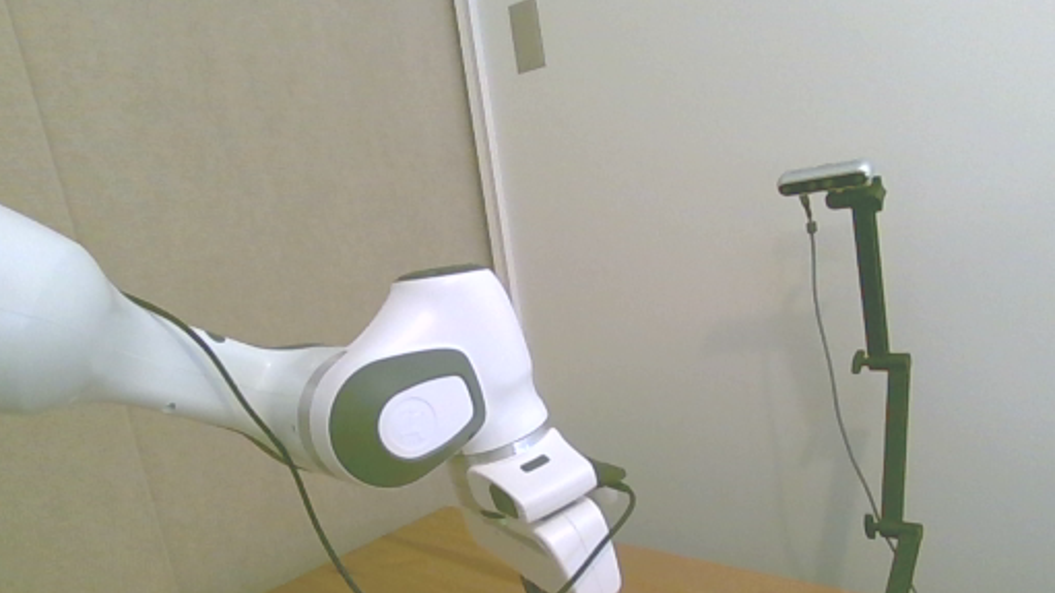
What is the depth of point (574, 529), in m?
0.567
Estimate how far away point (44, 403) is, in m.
0.419
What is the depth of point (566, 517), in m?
0.570
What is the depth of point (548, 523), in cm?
56.6
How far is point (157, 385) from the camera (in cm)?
53.0
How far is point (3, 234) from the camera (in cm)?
38.2
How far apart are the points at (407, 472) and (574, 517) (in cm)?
12.2
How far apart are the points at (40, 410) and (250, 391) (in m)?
0.163
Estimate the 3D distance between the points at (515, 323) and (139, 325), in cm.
24.3
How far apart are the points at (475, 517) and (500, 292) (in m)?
0.217
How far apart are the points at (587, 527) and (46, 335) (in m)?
0.340
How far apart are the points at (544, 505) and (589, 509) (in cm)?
3.7
